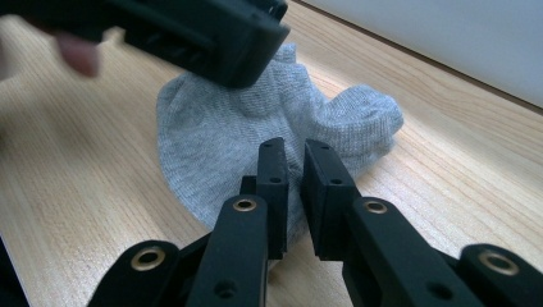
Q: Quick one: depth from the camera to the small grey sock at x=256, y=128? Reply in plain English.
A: Around 10.4 cm.
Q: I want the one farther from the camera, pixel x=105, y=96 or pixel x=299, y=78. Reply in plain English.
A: It would be pixel x=105, y=96.
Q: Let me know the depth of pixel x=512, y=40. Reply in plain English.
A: Looks like 12.2 cm.
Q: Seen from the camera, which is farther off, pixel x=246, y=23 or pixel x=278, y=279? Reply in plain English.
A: Pixel x=278, y=279 is the more distant one.
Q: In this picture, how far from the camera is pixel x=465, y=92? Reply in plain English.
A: Close to 14.4 cm.
